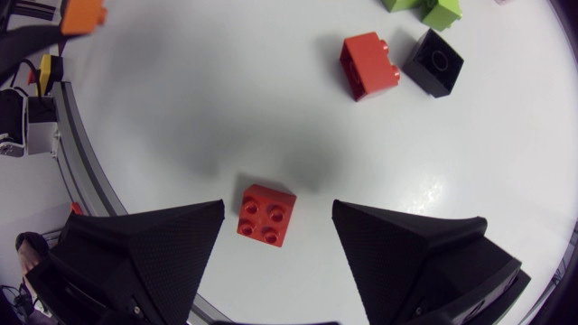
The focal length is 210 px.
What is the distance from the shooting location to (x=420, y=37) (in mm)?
103

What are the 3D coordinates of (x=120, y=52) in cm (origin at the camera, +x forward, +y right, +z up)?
(15.8, -18.0, 11.2)

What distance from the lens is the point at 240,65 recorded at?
134mm

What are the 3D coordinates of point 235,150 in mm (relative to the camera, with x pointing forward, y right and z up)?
(141, -32, 1)

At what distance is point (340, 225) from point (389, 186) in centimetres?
5.1

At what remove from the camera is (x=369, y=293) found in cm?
6.4

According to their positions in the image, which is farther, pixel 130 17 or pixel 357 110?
pixel 130 17

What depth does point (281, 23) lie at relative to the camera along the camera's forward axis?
0.125m

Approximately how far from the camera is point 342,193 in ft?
0.428

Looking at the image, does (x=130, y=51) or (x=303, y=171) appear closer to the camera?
(x=303, y=171)

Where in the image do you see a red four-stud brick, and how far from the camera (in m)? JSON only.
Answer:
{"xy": [266, 215], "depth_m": 0.122}

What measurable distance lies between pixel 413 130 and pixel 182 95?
171 mm

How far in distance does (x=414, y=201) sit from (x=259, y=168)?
0.373 feet

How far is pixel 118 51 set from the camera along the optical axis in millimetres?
159

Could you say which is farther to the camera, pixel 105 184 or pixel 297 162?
pixel 105 184

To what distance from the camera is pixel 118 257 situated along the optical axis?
0.033 m

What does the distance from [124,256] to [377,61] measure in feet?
0.409

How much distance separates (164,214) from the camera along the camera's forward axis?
0.062 metres
